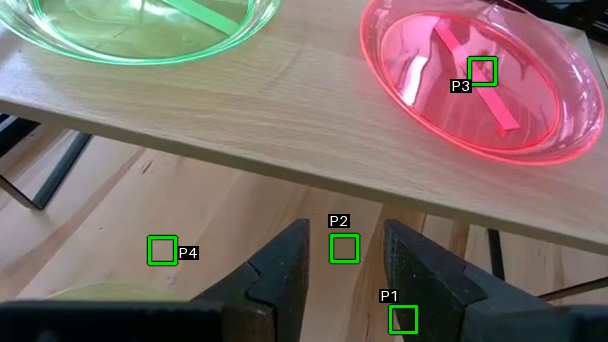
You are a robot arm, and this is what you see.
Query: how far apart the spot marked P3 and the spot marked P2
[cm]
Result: 17.8 cm
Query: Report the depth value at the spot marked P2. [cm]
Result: 30.4 cm
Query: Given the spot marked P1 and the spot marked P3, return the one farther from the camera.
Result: The spot marked P3
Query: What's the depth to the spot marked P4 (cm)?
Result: 28.3 cm
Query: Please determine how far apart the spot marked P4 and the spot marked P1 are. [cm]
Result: 24.4 cm
